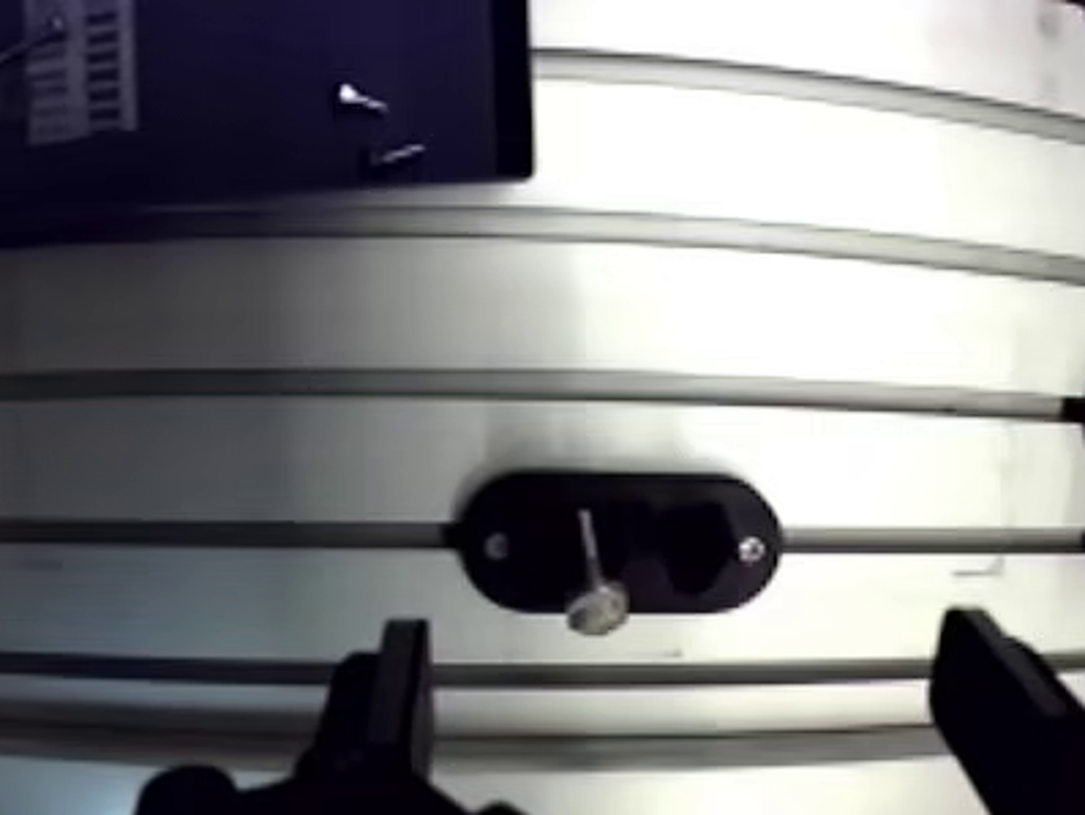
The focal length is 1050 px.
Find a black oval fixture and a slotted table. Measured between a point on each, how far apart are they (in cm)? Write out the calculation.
Black oval fixture: pixel (622, 543), depth: about 32.2 cm
Slotted table: pixel (173, 303), depth: about 30.8 cm
Difference in the image plane: about 15.7 cm
Depth difference = 32.2 - 30.8 = 1.4 cm
Total distance = sqrt(difference in the image plane^2 + depth difference^2) = sqrt(15.7^2 + 1.4^2) = 15.8 cm
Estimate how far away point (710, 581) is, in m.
0.313
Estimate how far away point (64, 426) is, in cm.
31.8
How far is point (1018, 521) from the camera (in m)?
0.346
